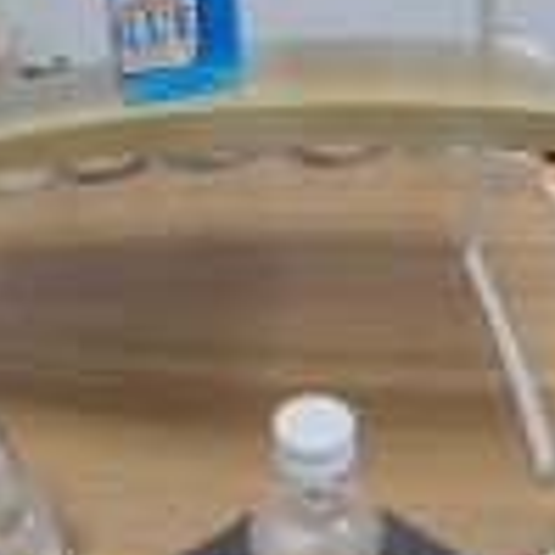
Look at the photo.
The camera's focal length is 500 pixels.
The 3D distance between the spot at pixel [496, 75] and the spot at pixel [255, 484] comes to 19 cm.
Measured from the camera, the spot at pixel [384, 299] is 31 cm away.
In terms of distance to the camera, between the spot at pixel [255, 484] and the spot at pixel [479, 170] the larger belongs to the spot at pixel [479, 170].
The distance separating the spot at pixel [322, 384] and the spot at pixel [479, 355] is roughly 9 cm.
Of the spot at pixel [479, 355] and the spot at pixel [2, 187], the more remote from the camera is the spot at pixel [2, 187].
